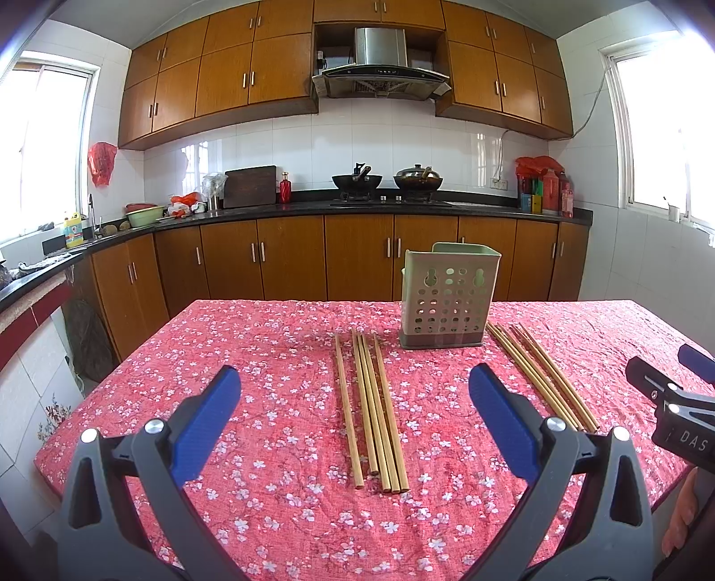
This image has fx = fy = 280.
Of pixel <333, 92> and pixel <143, 319>, which lies nearer to the camera? Tell me briefly.
Going with pixel <143, 319>.

How far away from the viewer does pixel <480, 511> sit? Tell me briefly.
The camera is 5.6 inches from pixel <480, 511>.

Judge whether pixel <468, 340> lies more than 10 inches away from the camera. Yes or no?
yes

What is the direct line distance between pixel <480, 511> and pixel <468, 340>? Tell me briefly.
I get 10.2 inches.

Need the closer of pixel <461, 413> and pixel <522, 489> to the camera. Tell me briefly.
pixel <522, 489>

How far into the scene is pixel <529, 309>, counting from the camera? Tell me briefly.
Its depth is about 19.1 inches.

How far apart are pixel <333, 92> and pixel <461, 413> in real space, point to point? Tell me briefly.
I'd say 77.1 inches.

